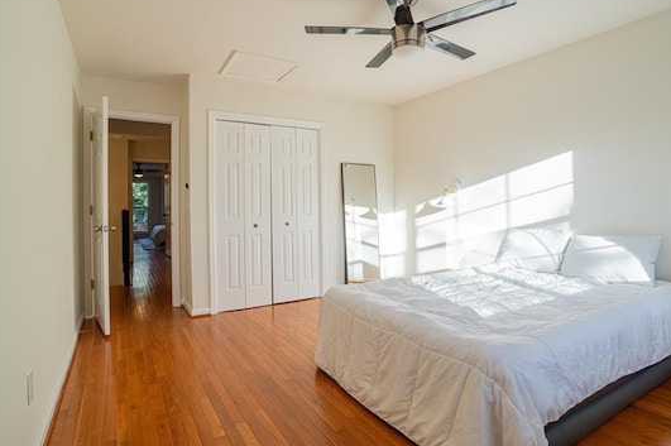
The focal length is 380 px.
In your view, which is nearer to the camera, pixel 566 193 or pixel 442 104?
pixel 566 193

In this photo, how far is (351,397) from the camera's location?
2.41 meters

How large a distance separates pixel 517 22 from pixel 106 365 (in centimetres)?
413

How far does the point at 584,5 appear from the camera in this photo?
105 inches

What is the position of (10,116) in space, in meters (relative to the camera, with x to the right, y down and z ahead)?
(-1.37, -0.45, 1.68)

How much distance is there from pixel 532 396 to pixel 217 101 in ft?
13.3

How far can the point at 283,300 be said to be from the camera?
4.79 metres

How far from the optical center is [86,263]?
418 cm

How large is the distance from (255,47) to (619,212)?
343cm

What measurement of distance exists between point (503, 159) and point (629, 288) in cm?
184

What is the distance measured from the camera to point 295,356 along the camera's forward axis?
3.09 meters

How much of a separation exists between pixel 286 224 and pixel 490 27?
304 centimetres

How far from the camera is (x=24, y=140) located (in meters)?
1.90

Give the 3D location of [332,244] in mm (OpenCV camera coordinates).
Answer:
(-24, 279, 5143)

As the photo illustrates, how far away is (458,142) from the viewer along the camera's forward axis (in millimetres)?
4533

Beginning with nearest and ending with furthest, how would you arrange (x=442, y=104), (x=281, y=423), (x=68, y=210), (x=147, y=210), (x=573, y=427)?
(x=573, y=427) < (x=281, y=423) < (x=68, y=210) < (x=442, y=104) < (x=147, y=210)

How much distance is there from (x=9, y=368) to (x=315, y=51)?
3057mm

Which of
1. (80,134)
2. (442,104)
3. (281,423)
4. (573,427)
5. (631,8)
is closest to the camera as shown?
(573,427)

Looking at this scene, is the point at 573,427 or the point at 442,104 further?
the point at 442,104

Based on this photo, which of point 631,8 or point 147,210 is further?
point 147,210

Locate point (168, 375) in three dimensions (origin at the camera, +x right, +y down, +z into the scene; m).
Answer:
(-1.17, 1.07, 2.81)

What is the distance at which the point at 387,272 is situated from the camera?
218 inches

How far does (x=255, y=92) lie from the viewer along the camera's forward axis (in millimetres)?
4546
